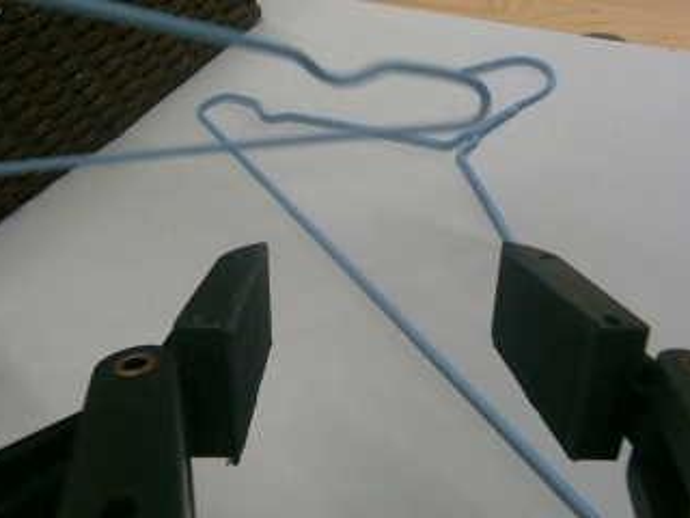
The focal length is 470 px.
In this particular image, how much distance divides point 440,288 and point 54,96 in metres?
0.317

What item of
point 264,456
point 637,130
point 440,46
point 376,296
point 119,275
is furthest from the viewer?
point 440,46

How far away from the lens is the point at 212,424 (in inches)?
2.86

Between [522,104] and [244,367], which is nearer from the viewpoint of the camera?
[244,367]

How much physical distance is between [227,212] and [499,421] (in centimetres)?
20.6

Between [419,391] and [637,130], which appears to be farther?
[637,130]

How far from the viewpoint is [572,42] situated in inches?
12.92

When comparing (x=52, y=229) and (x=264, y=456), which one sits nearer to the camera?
(x=264, y=456)

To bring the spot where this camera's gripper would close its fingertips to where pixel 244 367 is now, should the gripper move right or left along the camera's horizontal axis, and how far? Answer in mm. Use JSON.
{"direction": "left", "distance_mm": 24}

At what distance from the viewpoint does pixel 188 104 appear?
39.3cm

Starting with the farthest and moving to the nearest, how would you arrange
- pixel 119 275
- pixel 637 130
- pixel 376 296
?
1. pixel 119 275
2. pixel 637 130
3. pixel 376 296

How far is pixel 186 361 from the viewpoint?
7.0 cm

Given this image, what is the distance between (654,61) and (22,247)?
44.9 cm

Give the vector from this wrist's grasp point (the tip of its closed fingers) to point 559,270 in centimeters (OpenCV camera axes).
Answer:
(3.3, -0.4, -2.4)

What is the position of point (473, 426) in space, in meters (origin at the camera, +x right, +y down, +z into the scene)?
(0.055, 0.071, 0.200)

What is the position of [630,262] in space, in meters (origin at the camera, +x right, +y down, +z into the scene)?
(0.138, 0.002, 0.226)

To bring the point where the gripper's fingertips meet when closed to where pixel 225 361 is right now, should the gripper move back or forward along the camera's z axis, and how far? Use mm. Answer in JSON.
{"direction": "back", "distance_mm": 42}

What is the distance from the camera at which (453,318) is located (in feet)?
0.755

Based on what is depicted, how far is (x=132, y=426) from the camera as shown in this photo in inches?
2.21

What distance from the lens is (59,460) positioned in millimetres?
63

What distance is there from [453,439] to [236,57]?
368mm

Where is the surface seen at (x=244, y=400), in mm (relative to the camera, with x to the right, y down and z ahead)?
(-17, 24, 78)

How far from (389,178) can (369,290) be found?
0.270ft

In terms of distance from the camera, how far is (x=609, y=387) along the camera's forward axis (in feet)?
0.238

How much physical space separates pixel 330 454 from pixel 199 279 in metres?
0.133

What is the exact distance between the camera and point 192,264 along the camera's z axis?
29.0 cm

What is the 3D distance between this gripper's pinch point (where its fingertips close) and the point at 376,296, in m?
0.133
